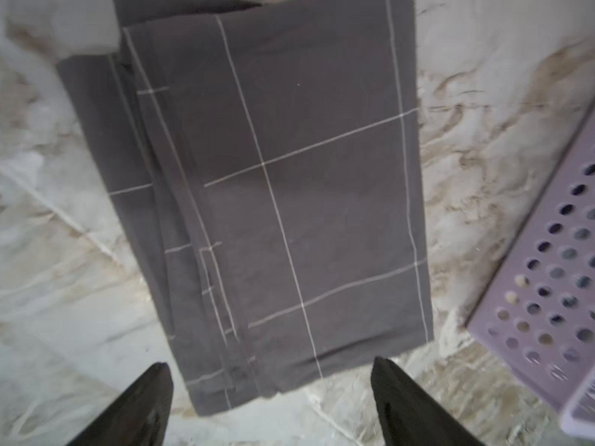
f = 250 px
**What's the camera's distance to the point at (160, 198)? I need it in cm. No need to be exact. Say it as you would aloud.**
fifteen centimetres

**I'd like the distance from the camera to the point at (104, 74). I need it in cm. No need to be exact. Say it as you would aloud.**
thirteen centimetres

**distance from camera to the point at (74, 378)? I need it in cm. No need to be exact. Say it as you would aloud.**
seventeen centimetres

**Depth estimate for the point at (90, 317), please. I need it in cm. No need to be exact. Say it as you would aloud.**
sixteen centimetres

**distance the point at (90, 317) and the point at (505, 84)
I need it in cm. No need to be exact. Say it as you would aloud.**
thirty-four centimetres

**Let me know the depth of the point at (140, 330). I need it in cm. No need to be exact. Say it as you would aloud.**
seventeen centimetres

